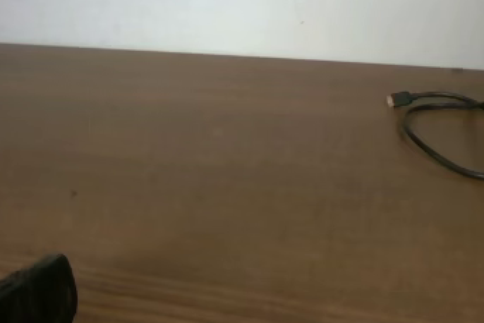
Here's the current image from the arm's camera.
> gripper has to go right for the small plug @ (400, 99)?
Yes.
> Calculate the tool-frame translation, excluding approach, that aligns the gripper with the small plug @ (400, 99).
10.9 cm right; 12.8 cm down.
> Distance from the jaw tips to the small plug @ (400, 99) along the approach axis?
About 40.6 cm.
